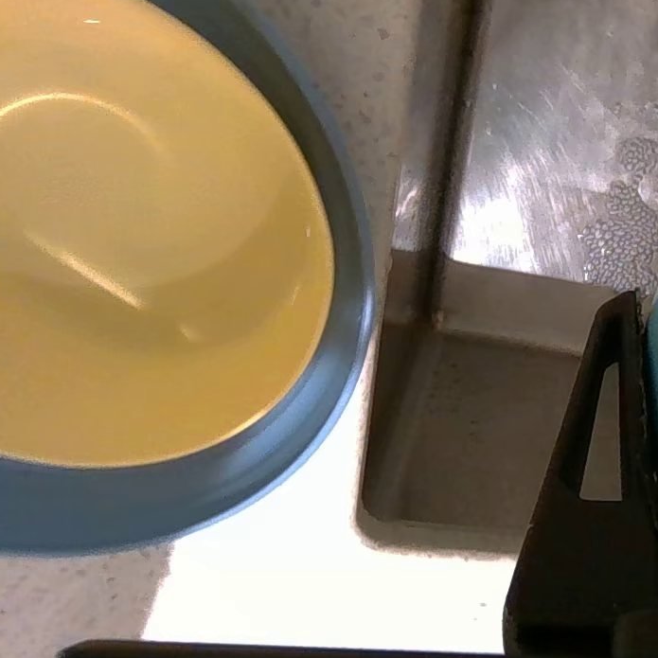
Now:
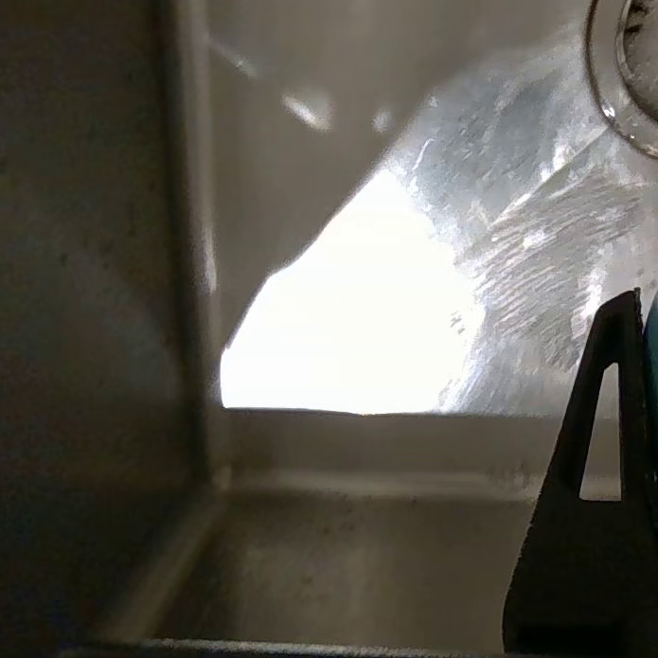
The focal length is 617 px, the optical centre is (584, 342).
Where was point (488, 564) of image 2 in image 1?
hidden
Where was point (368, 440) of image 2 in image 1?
[548, 304]
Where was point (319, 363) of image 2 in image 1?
[525, 235]
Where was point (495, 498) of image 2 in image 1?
hidden
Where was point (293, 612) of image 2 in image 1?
[511, 405]
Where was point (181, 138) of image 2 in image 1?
[465, 50]
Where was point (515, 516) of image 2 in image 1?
hidden
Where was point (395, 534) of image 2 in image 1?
[568, 374]
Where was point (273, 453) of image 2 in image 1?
[477, 305]
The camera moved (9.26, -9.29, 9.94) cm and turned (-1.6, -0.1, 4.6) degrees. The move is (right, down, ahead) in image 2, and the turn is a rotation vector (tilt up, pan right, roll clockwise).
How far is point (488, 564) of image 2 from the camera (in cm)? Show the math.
Match in image 1: hidden, so can't triangulate
Estimated depth ≈ 32.3 cm
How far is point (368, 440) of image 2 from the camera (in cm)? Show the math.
Match in image 1: (548, 304)
Lens distortion: small
With the camera's turn undone = (548, 304) rotated by (1.6, 0.1, -4.6) degrees = (545, 290)
Disparity in x = 545 − 368 = 177 px
Pixels from centre = 545 − 584 = -39 px
Depth = (focal length × move right − pixels from centre × move ahead) ÷ disparity = (617 × 9.26 − (-39) × 9.94) ÷ 177 = (5713.42 − (-387.66)) ÷ 177 = 6101.08 ÷ 177 = 34.5 cm
